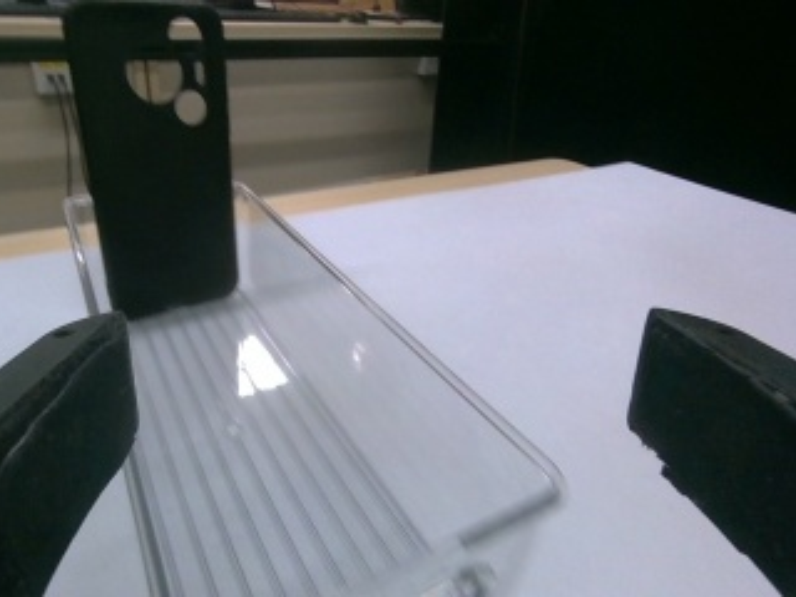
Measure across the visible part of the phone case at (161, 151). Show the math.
Actual span ≈ 7.5 cm
Edge pixels: (84, 162), (227, 142)
Apparent span = √((227 - 84)² + (162 - 142)²) = 144 px
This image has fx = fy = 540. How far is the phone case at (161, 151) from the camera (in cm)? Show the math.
Depth = focal length · actual span / apparent span = 540 · 7.5 / 144 = 28.1 cm
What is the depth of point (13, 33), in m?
0.943
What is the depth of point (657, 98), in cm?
118.2
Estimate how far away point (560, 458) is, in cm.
24.3
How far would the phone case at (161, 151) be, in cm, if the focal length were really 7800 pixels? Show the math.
Depth = focal length · actual span / apparent span = 7800 · 7.5 / 144 = 406.2 cm
